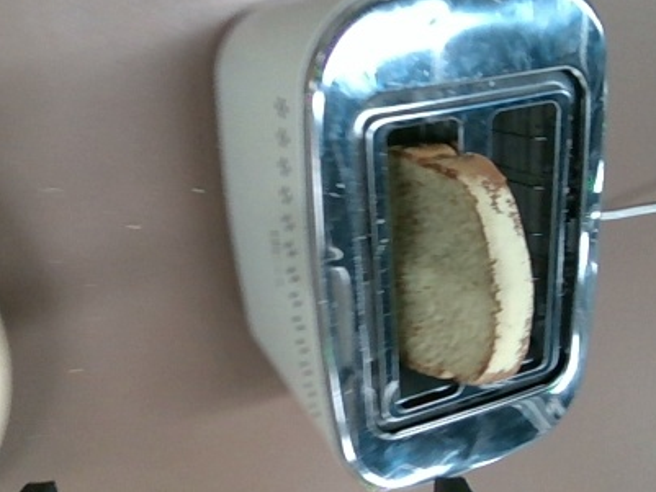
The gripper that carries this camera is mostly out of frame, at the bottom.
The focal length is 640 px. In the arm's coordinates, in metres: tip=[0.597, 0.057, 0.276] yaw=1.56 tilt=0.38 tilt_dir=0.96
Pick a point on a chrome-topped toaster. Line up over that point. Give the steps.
Chrome-topped toaster: at (274, 218)
Going straight down, the gripper lands at: (133, 223)
Error right in the image: about 0.058 m
Error up in the image: about 0.028 m
Image right, in the arm's axes = (cos(yaw), sin(yaw)) = (cos(1.56), sin(1.56)) = (0.011, 1.000)
Image up, in the arm's axes = (-sin(yaw), cos(yaw)) = (-1.000, 0.011)
Move = error right * image right + error up * image up = 0.058 * (0.011, 1.000) + 0.028 * (-1.000, 0.011) = (-0.027, 0.058) m
Target = tip + move = (0.597, 0.057) + (-0.027, 0.058) = (0.570, 0.115) m
Length of the move = sqrt((-0.027)^2 + 0.058^2) = 0.064 m
Lined up already (within 0.02 m)? 0.064 >= 0.02, so no
